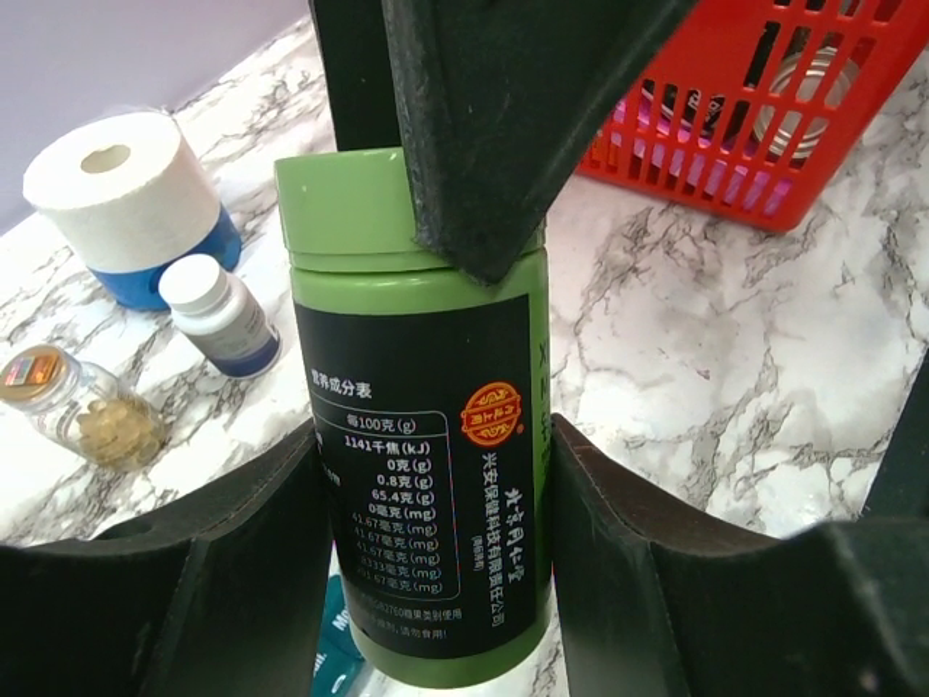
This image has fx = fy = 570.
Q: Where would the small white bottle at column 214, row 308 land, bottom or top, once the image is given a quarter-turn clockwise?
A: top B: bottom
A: A
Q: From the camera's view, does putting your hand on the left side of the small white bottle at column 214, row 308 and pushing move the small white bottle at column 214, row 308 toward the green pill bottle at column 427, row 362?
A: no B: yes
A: B
